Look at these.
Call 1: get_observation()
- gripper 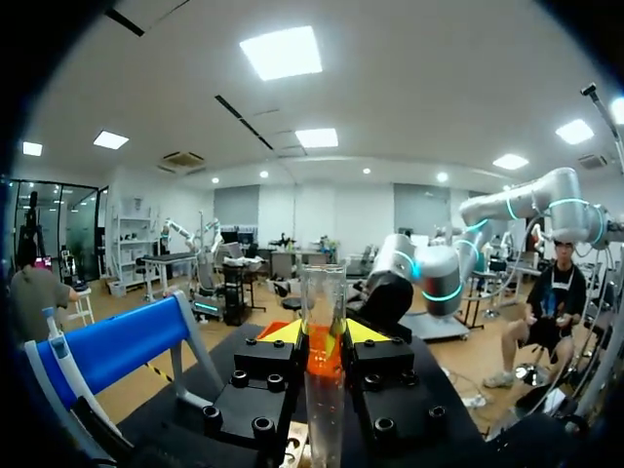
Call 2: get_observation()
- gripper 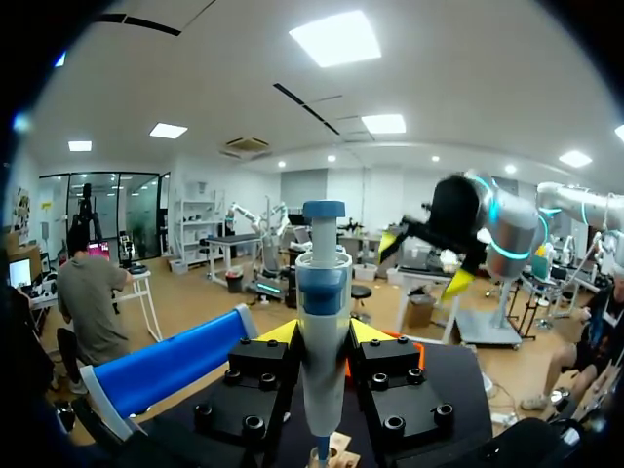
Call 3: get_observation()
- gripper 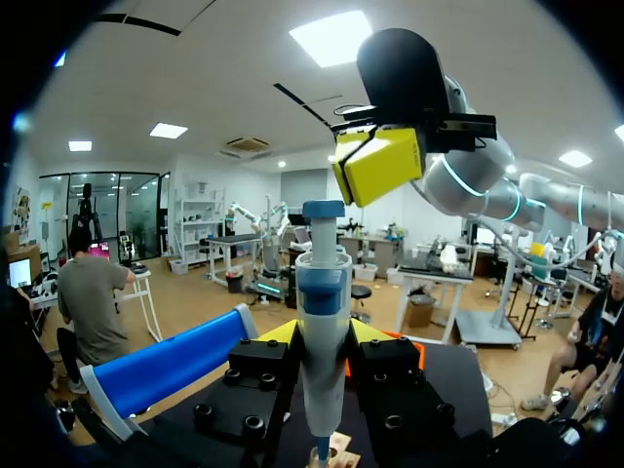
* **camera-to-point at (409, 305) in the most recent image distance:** 7 ft
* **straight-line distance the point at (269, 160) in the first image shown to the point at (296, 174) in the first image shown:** 3 ft
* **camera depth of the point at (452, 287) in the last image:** 11 ft
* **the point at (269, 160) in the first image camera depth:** 12 ft
